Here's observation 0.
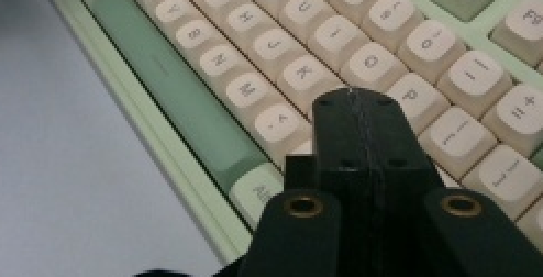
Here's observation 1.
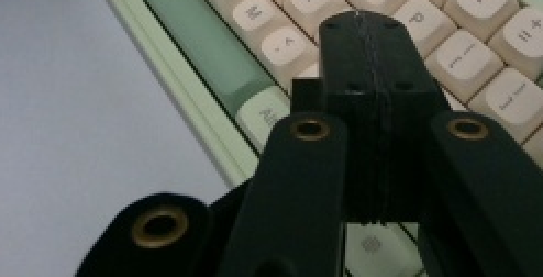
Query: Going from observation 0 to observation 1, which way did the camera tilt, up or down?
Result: down
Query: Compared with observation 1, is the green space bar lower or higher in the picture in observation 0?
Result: lower
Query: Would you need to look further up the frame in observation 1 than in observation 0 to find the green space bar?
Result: yes
